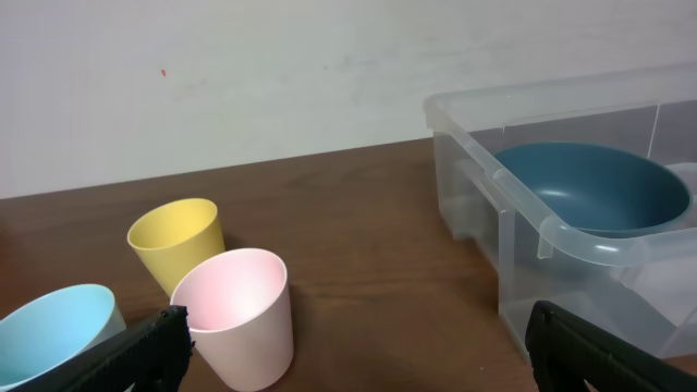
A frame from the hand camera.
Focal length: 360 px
Ignoring the half of the frame that the part of the blue bowl seen at (615,195) is missing from, which half remains to look at, left or right?
right
Of the gripper's left or right sides in the wrist camera view, which one lacks the yellow cup seen at (175,229)?
right
